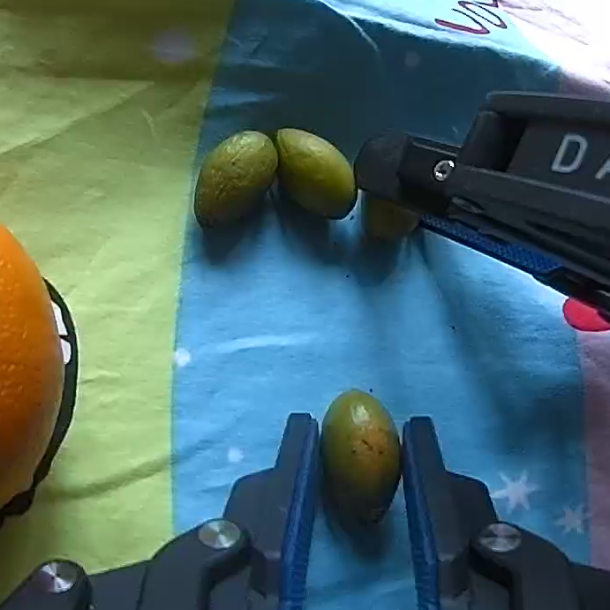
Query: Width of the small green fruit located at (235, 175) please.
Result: approximately 18 millimeters
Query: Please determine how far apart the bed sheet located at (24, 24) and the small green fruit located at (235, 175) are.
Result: approximately 75 millimeters
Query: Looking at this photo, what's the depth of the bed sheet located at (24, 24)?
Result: approximately 110 millimeters
